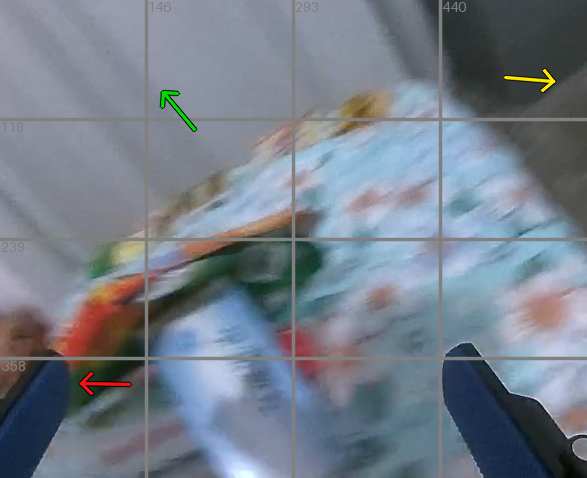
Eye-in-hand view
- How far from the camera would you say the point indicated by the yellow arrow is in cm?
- It's about 111.6 centimetres away.
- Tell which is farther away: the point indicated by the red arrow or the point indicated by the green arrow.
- It would be the point indicated by the green arrow.
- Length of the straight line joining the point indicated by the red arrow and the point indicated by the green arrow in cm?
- I get 107.9 centimetres.
